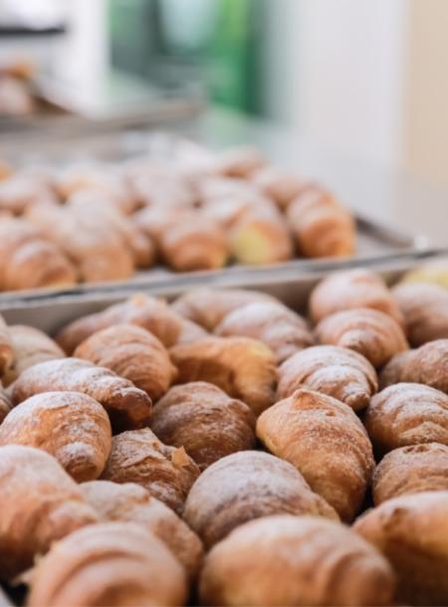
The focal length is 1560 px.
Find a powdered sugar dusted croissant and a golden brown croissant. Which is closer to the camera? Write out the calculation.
Powdered sugar dusted croissant: pixel (89, 384), depth ~ 118.7 cm
Golden brown croissant: pixel (247, 495), depth ~ 102.5 cm
Compare the depths: 102.5 < 118.7
Answer: golden brown croissant
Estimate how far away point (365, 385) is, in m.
1.232
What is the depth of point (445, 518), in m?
0.978
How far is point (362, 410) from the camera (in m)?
1.216
